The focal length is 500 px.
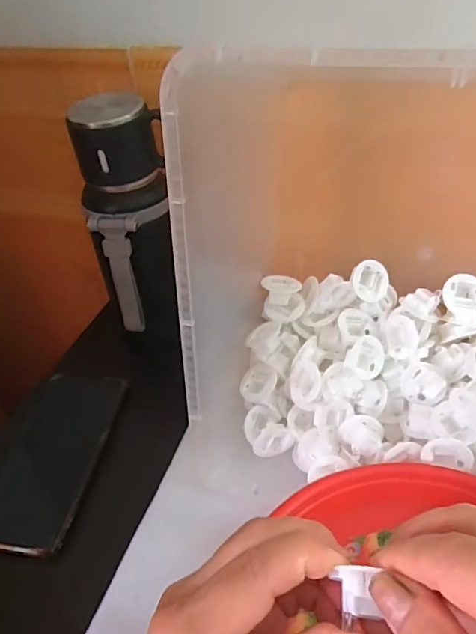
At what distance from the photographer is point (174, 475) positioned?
1.252 feet

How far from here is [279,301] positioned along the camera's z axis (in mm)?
405

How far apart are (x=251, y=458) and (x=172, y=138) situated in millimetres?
243

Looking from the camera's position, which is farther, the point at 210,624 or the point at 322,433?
the point at 322,433

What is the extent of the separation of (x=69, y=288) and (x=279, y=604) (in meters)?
0.965

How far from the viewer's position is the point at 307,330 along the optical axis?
420mm

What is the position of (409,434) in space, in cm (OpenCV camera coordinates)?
(12.8, 8.8, 36.9)

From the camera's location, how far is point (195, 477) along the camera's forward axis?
0.378m

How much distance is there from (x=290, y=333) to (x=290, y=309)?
0.020 meters

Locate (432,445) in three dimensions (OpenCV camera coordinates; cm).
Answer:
(13.4, 8.9, 34.0)

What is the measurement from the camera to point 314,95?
1.157ft

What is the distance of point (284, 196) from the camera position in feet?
1.315

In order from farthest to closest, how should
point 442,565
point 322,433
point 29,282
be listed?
point 29,282, point 322,433, point 442,565

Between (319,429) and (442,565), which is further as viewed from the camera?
(319,429)

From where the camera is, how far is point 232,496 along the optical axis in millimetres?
367

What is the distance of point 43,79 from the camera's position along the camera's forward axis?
2.871 ft

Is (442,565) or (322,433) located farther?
(322,433)

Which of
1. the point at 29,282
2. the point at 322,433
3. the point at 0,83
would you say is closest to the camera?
the point at 322,433

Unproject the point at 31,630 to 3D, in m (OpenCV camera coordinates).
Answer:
(-0.192, 0.293, 0.461)

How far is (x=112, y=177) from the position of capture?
0.417m

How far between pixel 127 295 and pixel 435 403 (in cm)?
27.8

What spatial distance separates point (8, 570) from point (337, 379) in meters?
0.341

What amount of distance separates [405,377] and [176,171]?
0.761ft
